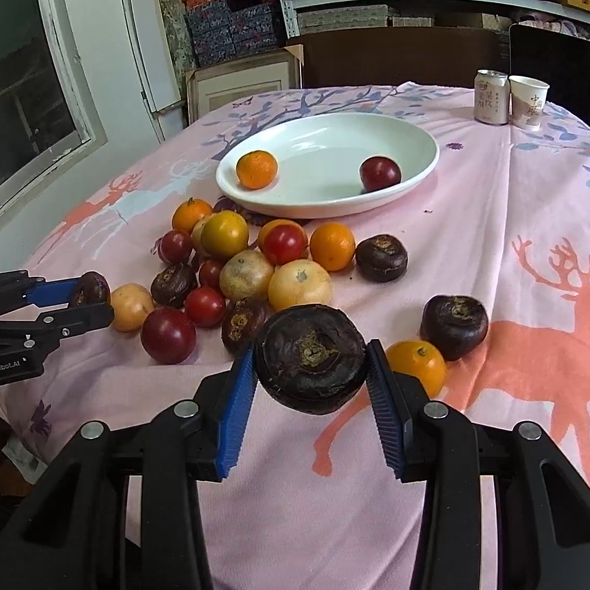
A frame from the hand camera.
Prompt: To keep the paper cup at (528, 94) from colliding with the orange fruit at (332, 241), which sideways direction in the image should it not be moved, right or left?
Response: left

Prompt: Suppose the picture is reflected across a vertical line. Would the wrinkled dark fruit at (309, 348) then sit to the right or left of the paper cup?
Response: right

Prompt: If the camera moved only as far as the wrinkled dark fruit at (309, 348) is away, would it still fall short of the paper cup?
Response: yes

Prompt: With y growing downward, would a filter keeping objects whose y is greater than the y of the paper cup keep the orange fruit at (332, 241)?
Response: yes

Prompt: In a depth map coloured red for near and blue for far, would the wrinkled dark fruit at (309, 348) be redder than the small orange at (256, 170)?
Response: yes

